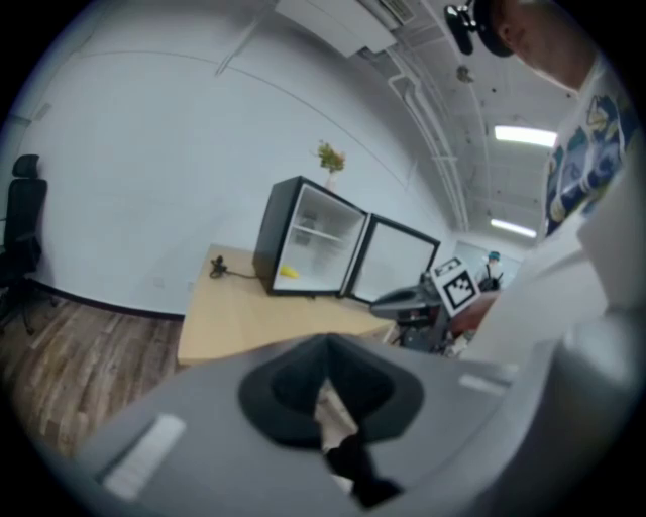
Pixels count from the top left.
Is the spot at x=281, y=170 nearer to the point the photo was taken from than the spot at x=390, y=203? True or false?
True.

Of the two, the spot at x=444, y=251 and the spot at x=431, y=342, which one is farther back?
The spot at x=444, y=251.

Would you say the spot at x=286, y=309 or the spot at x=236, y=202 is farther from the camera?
The spot at x=236, y=202.

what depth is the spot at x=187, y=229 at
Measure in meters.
0.860 m.

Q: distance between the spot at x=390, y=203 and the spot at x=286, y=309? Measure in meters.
2.030 m.

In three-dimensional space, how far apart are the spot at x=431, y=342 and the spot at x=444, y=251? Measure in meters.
5.296 m.

